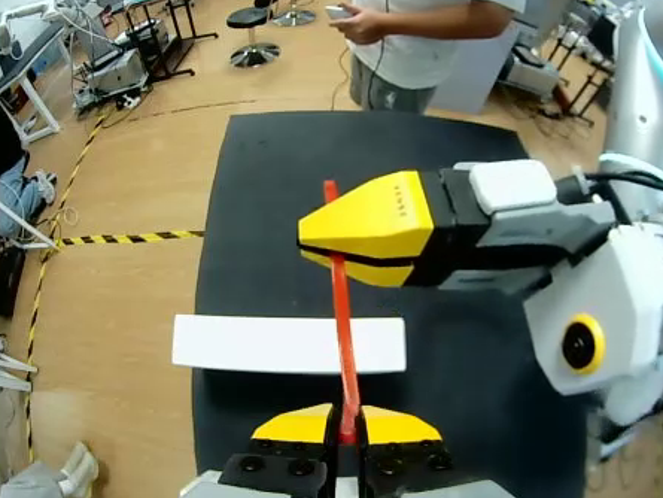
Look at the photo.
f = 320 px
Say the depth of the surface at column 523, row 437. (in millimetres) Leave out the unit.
379
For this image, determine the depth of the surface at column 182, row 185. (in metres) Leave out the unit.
1.491
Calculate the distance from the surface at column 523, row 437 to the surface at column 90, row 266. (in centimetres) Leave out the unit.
185.3
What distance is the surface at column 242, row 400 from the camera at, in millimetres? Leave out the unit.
409
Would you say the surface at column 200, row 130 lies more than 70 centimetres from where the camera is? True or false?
true
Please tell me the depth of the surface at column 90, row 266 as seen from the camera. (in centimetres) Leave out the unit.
130.5
